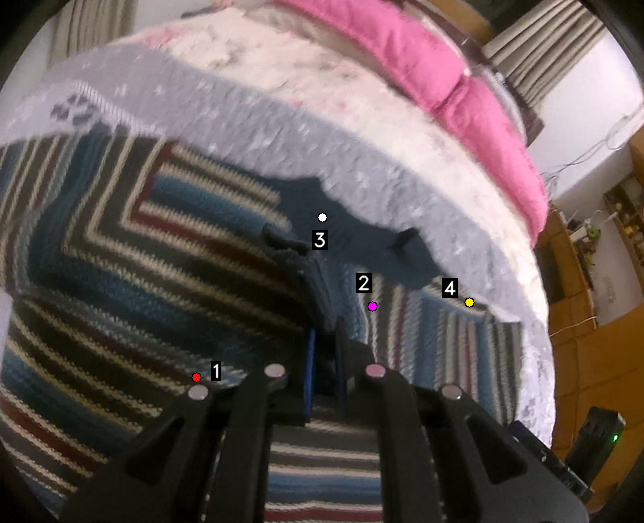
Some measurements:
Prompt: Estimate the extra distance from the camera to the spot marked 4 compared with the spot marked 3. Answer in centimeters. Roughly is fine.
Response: 4 centimetres

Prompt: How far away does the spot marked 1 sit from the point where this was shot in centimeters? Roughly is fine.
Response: 13 centimetres

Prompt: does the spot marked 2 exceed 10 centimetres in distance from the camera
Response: Yes

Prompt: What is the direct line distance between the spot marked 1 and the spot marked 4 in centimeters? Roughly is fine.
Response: 31 centimetres

